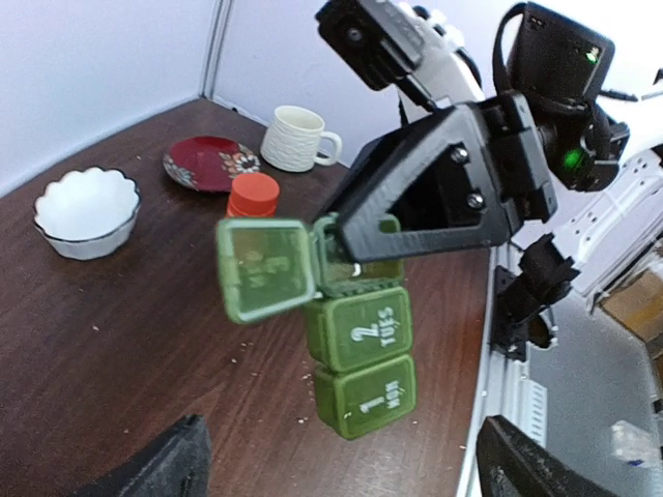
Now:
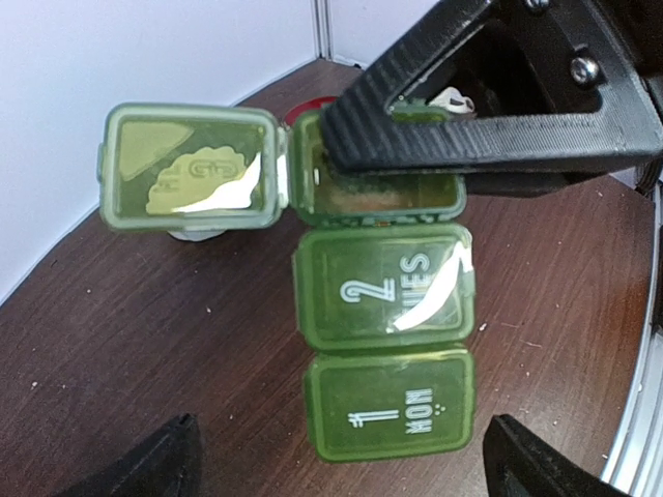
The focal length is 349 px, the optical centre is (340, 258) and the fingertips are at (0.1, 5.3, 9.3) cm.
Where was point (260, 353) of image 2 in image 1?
[148, 369]
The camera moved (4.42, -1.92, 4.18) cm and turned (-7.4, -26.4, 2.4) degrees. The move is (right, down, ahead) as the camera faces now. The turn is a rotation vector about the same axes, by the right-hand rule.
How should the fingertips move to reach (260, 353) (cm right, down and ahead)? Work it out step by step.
Match in image 1: (148, 369)
Lens distortion: too large to triangulate
Depth by eye ≈ 31.0 cm
Right of the camera ≈ -7.4 cm
Down from the camera ≈ 8.8 cm
Offset = (right, down, depth) - fingertips = (-7.4, 8.8, 31.0) - (0.1, 5.3, 9.3) = (-7.5, 3.5, 21.7) cm
Would the fingertips close on that exact spot? no
